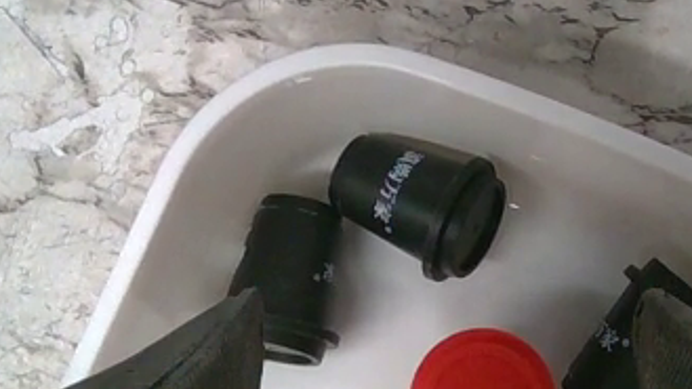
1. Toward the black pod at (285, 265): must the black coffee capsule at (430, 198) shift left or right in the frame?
Left
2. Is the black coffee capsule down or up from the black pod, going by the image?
Up
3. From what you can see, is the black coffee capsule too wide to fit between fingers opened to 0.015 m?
Yes
